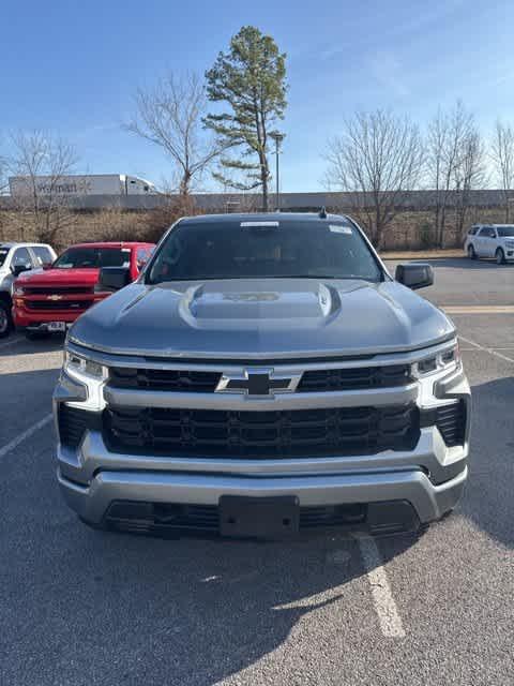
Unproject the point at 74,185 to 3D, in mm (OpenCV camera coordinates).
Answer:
(-11856, -10187, 33906)

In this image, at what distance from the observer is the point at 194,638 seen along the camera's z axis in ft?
7.54

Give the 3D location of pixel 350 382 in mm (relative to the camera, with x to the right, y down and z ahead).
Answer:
(402, 168, 2240)

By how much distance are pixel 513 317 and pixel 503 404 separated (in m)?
6.74

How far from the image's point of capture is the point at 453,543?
2969mm

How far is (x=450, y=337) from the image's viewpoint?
249 cm

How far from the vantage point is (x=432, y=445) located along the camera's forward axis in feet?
7.44

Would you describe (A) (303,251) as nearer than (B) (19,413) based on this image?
Yes

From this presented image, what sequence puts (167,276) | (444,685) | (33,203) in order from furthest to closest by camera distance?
(33,203) → (167,276) → (444,685)

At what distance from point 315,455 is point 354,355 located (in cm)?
46

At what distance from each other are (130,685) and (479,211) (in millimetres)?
44334

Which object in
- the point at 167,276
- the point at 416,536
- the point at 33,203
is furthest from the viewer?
the point at 33,203

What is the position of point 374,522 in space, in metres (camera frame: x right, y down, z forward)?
(0.50, 0.76, 2.23)

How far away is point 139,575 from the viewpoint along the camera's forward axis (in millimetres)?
2754

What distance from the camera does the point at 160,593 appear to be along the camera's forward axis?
103 inches

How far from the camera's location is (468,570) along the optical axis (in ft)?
8.96

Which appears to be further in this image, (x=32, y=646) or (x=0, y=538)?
(x=0, y=538)

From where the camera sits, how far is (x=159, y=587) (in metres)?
2.65

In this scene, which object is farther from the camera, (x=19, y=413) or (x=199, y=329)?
(x=19, y=413)

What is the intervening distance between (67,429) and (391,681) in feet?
5.71

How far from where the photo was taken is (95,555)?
2.92 meters

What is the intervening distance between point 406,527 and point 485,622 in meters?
0.59

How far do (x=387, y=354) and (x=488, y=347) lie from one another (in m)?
6.98
